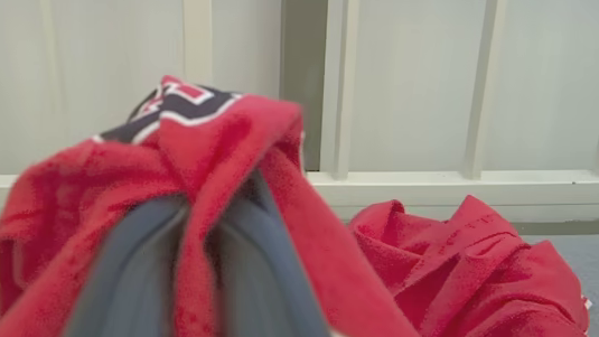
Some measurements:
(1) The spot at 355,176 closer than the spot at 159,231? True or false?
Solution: false
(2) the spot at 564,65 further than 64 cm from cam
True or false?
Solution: true
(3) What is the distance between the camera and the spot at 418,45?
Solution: approximately 100.2 cm
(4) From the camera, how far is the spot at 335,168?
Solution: approximately 82.9 cm
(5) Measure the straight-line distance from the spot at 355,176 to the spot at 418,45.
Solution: approximately 29.5 cm
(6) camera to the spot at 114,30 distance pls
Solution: approximately 93.1 cm
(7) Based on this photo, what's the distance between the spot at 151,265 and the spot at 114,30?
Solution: approximately 94.9 cm
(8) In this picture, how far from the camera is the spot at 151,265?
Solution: approximately 7.2 cm
